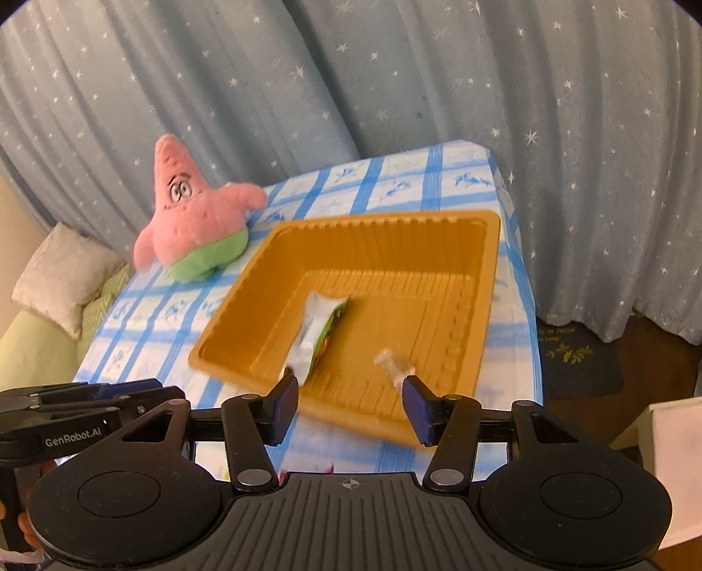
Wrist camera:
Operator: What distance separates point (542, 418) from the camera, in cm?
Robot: ~7.5 cm
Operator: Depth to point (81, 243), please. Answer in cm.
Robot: ~107.7 cm
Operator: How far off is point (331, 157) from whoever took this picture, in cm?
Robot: ~65.1 cm
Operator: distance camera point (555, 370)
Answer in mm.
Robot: ~919 mm
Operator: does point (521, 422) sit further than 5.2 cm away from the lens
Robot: yes
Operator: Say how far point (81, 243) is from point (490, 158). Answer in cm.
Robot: ~154.8 cm
